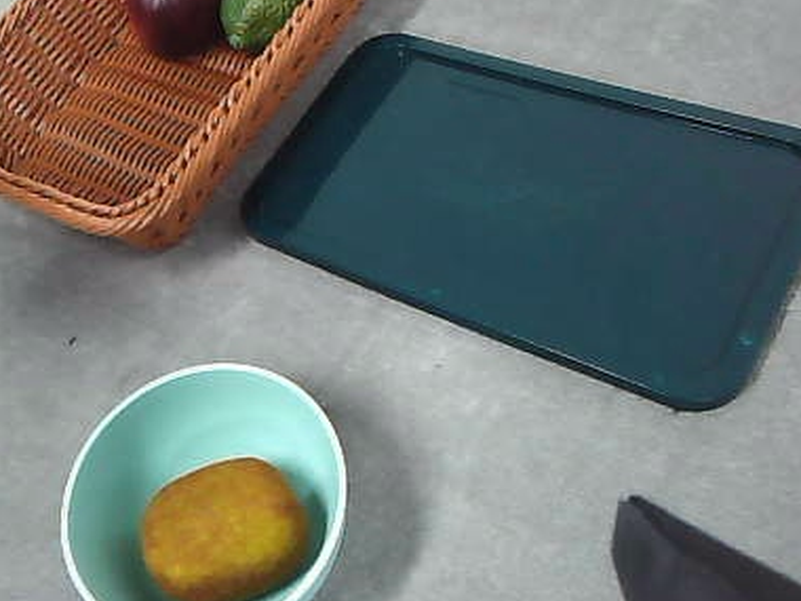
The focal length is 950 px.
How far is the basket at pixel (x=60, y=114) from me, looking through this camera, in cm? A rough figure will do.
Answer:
60cm
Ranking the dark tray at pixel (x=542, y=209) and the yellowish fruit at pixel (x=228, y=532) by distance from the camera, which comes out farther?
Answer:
The dark tray
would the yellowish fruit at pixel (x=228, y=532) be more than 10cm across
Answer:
No
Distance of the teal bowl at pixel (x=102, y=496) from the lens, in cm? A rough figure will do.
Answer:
41cm
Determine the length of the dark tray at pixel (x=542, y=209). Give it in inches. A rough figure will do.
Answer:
11in
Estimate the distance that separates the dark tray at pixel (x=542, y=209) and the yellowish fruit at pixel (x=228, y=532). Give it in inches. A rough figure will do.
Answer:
9in
